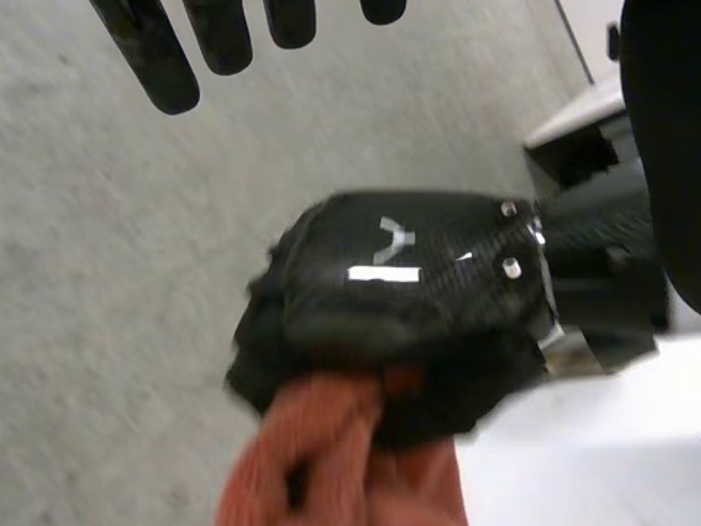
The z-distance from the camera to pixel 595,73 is 2475 millimeters.
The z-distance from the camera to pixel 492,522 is 480 millimeters.
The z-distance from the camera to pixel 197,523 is 695 millimeters.
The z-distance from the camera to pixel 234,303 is 812 millimeters.
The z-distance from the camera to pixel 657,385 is 528 millimeters.
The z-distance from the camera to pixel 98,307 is 676 millimeters.
